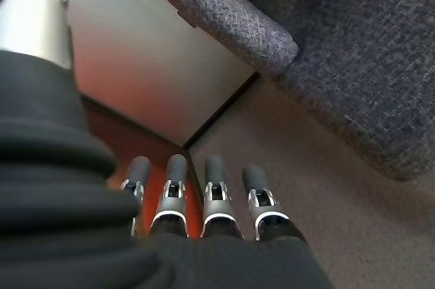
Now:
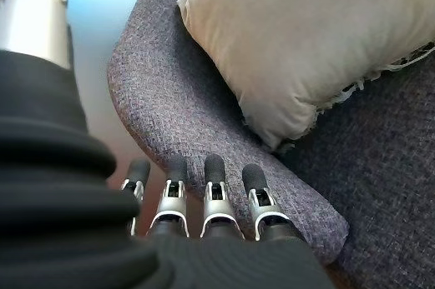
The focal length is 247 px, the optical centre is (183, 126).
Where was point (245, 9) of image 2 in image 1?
out of view
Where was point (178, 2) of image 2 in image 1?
out of view
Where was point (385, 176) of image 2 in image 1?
[337, 6]
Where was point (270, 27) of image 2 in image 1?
out of view
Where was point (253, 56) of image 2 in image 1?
out of view
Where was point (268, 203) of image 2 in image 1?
on the gripper
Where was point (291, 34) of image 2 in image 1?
out of view
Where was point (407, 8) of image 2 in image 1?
out of view
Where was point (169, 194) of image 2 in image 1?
on the gripper
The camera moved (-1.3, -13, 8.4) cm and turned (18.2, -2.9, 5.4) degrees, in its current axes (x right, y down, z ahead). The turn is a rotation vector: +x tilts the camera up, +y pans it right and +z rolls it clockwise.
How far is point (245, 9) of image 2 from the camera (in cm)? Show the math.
Match in image 1: out of view, so can't triangulate
Depth ≈ 39.1 cm
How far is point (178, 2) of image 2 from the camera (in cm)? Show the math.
Match in image 1: out of view, so can't triangulate
Depth ≈ 51.5 cm
